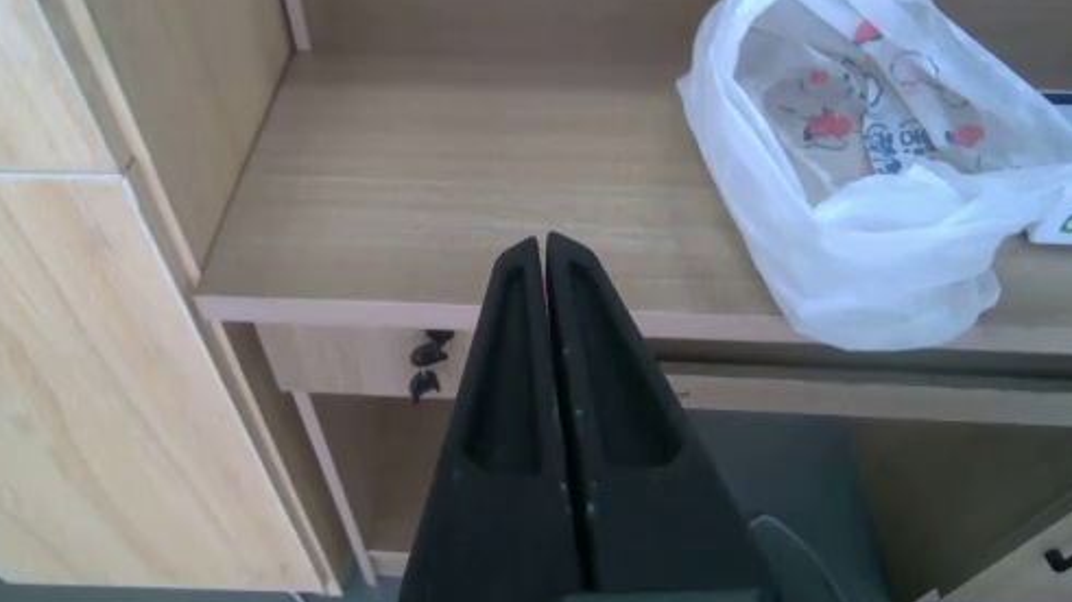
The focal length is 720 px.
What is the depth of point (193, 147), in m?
0.450
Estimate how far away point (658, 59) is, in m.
0.620
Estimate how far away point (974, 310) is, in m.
0.453
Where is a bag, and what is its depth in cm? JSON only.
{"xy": [861, 227], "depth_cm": 39.1}
